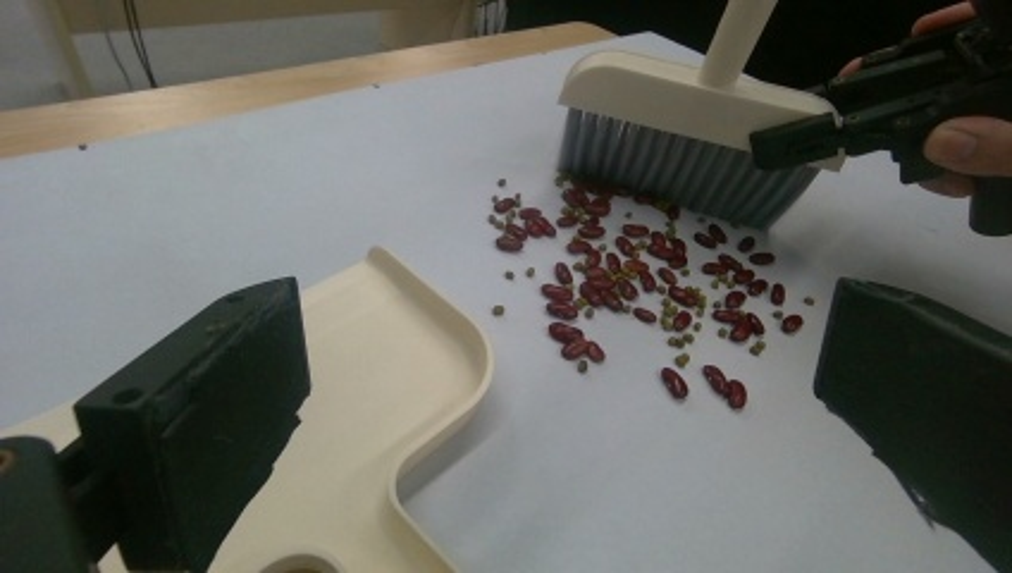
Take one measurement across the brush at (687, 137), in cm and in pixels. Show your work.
Physical size ≈ 13.5 cm
Edges: (583, 178), (803, 93)
Size in the image = √((803 − 583)² + (178 − 93)²) = 236 px
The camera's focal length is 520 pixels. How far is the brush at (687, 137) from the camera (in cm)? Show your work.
Distance from the camera = focal length × physical size / size in the image = 520 × 13.5 / 236 = 29.7 cm
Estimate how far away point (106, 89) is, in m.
1.255
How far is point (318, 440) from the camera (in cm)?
18.9
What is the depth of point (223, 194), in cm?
28.8
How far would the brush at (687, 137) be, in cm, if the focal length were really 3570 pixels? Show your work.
Distance from the camera = focal length × physical size / size in the image = 3570 × 13.5 / 236 = 204.2 cm
